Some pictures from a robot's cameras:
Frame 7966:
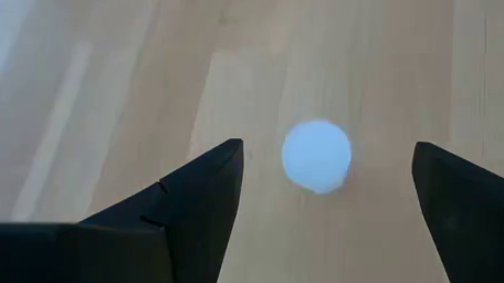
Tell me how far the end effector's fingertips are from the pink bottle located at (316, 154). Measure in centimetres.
2.4 cm
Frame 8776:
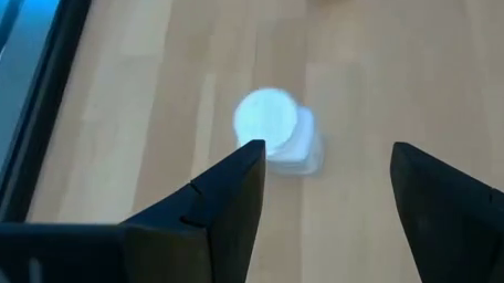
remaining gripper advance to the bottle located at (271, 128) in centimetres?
9.5 cm
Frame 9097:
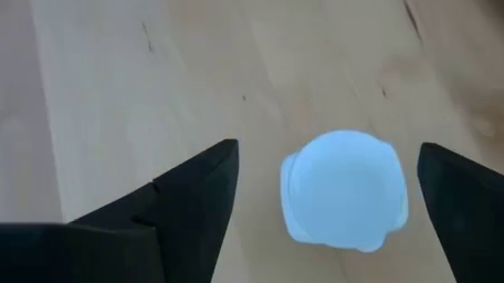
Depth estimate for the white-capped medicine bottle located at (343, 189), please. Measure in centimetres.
12.0 cm
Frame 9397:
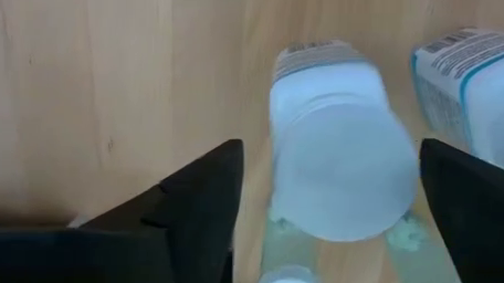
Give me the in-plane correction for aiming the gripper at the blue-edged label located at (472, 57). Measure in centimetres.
right by 5.3 cm, up by 2.5 cm
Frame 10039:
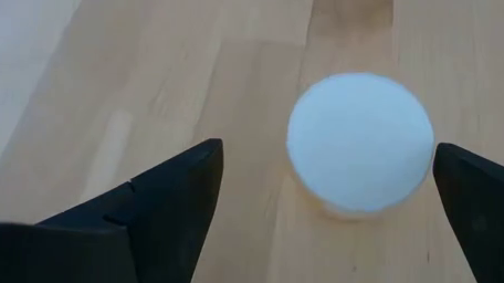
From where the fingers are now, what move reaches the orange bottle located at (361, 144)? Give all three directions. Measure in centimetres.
right by 1.0 cm, up by 0.4 cm, forward by 0.3 cm
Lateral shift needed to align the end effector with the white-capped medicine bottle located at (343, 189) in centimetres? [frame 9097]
right by 0.5 cm
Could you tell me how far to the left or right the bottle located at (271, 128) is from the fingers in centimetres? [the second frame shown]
left by 2.6 cm
